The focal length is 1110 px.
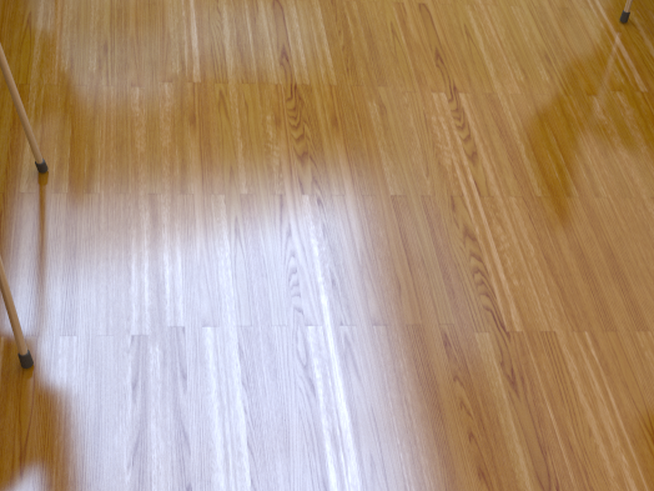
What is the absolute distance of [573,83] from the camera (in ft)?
7.15

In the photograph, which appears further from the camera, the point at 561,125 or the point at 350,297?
the point at 561,125

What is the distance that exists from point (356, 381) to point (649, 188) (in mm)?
702

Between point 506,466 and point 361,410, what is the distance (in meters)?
0.22

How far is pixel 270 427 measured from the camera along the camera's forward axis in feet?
5.21

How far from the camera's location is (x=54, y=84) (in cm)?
207

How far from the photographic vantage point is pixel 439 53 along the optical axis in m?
2.22

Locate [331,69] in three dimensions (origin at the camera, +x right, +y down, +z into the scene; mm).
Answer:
(9, -346, 2158)

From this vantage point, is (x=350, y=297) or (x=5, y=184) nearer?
(x=350, y=297)

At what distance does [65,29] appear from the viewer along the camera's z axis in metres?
2.19

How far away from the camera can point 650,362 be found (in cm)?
171

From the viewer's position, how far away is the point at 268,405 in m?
1.62

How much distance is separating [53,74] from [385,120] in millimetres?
630

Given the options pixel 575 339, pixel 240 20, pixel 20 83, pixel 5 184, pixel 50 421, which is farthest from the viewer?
pixel 240 20

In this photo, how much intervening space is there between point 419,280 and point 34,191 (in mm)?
661

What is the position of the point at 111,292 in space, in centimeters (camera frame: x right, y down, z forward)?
(-33, 7, 174)

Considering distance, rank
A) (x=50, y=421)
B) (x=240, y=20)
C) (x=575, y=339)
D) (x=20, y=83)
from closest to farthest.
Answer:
(x=50, y=421)
(x=575, y=339)
(x=20, y=83)
(x=240, y=20)

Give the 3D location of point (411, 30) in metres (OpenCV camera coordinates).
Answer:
(0.17, -0.44, 2.26)

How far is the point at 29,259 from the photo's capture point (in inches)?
69.9

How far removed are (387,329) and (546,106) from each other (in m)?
0.66

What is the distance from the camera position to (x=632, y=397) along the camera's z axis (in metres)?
1.66

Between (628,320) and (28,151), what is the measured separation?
1.06 m

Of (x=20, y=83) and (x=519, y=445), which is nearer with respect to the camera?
(x=519, y=445)
